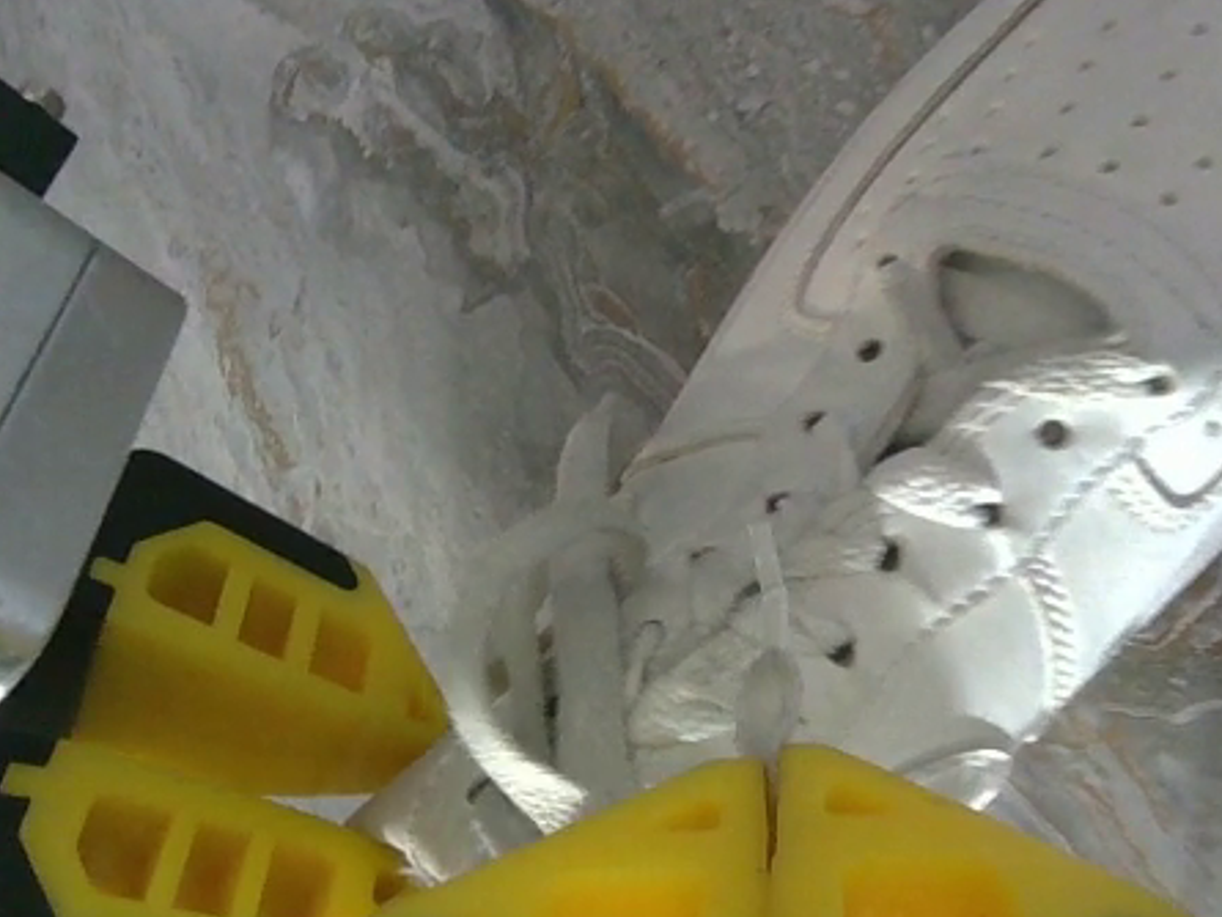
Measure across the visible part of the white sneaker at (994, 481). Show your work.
True size ≈ 8.7 cm
Endpoints: (762, 264), (1145, 622)
Apparent size = sqrt((1145 - 762)^2 + (622 - 264)^2) = 524 px
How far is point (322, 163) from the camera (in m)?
0.288
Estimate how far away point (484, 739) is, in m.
0.129
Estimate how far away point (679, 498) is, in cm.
16.6
